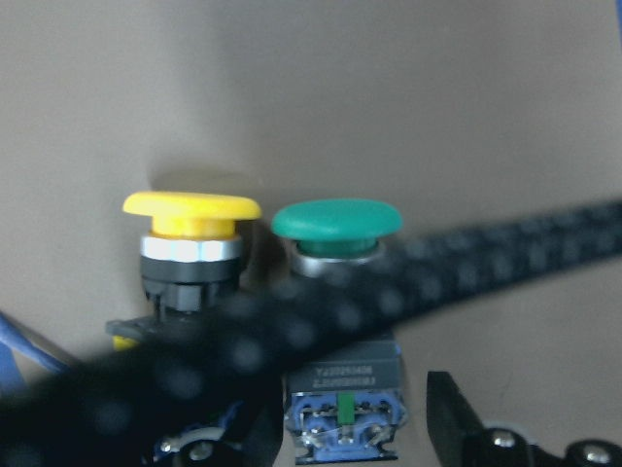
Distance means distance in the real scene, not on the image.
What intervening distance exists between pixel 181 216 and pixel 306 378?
0.060m

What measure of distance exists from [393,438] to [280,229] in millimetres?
73

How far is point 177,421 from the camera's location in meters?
0.122

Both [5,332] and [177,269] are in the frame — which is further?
[5,332]

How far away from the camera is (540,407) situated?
169 millimetres

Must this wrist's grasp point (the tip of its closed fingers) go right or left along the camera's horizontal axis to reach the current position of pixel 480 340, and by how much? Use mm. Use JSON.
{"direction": "right", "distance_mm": 48}

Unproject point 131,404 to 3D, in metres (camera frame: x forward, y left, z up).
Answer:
(0.118, 0.048, -0.044)

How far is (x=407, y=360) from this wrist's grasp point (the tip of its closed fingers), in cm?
2.5

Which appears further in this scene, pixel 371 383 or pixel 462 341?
pixel 462 341

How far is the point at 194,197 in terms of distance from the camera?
0.136m

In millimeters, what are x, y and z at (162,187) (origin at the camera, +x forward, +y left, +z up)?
(153, 51, 16)

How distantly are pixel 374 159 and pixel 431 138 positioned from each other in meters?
0.020

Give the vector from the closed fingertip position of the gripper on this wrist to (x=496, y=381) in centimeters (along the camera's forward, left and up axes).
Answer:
(0.7, -5.5, 0.3)

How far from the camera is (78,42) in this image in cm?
14.5

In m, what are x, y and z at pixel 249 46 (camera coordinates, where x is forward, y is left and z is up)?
(0.146, 0.021, 0.061)

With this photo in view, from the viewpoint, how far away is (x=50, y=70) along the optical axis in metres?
0.146

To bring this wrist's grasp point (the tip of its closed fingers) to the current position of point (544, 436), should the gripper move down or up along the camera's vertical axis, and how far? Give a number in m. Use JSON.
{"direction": "down", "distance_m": 0.019}

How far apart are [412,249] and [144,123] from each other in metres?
0.100

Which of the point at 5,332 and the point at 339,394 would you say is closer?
the point at 339,394

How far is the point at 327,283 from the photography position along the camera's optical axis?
0.458 feet

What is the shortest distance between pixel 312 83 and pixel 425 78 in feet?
0.122

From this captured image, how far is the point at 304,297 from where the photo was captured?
13.7cm

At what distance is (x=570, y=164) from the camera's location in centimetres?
15.4

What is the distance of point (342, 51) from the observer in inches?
5.79

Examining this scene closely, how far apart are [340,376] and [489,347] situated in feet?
0.208
